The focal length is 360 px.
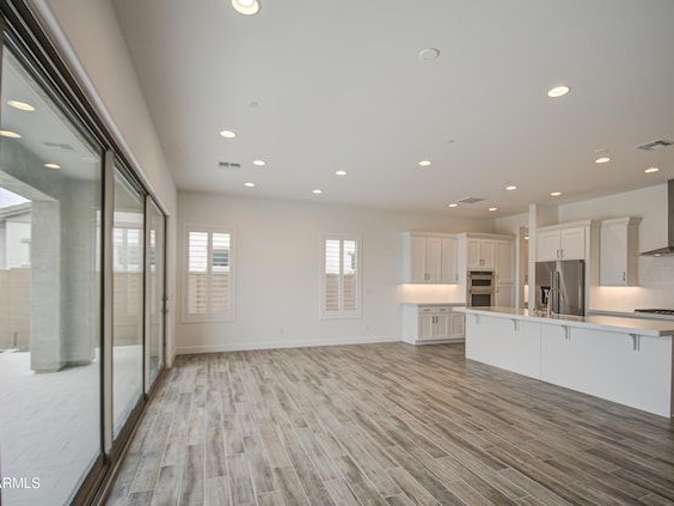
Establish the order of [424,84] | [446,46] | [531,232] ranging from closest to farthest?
[446,46] → [424,84] → [531,232]

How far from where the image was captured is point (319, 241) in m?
7.54

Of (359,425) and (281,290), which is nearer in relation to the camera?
(359,425)

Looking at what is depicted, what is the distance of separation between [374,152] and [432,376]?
328cm

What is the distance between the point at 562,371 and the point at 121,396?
5198mm

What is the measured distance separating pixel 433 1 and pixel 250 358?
5712 millimetres

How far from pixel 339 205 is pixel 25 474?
261 inches

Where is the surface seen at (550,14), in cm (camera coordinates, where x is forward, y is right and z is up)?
(204, 122, 136)

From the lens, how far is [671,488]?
2.45 m

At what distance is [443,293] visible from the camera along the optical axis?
336 inches

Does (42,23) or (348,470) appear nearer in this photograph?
(42,23)

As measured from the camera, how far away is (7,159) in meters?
1.31

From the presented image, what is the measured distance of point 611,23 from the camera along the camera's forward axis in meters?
2.10

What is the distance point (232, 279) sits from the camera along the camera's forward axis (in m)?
6.85

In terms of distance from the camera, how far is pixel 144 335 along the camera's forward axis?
3987mm

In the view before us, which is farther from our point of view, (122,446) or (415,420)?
(415,420)

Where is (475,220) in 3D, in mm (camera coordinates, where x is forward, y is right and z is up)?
(9142, 3538, 828)

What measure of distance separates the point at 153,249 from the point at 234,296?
100 inches

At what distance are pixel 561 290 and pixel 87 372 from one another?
290 inches

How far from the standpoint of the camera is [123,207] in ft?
10.1

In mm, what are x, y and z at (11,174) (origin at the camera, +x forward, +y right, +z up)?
(1346, -1219, 296)

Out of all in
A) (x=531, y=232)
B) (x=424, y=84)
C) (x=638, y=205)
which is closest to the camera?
(x=424, y=84)

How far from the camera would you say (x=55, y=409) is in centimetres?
183
